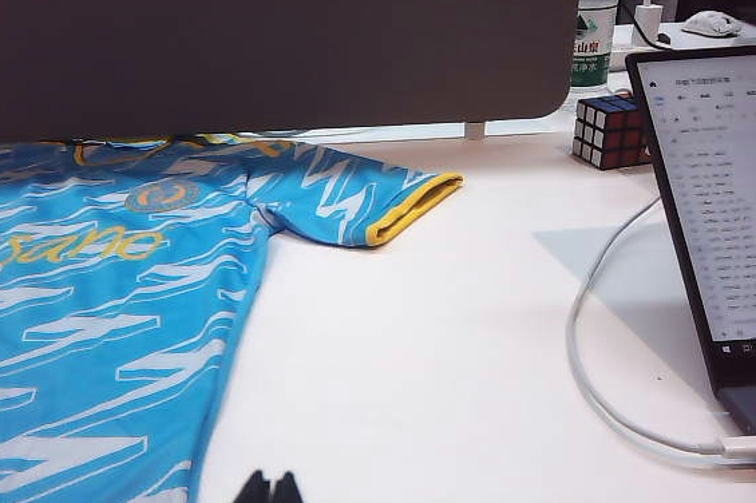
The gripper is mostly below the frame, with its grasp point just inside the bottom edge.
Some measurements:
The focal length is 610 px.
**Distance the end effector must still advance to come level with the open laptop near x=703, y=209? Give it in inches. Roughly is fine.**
Approx. 10 inches.

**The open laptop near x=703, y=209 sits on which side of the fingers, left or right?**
Easy: right.

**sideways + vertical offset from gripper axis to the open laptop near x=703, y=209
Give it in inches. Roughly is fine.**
It's 9 inches to the right and 3 inches down in the gripper's frame.

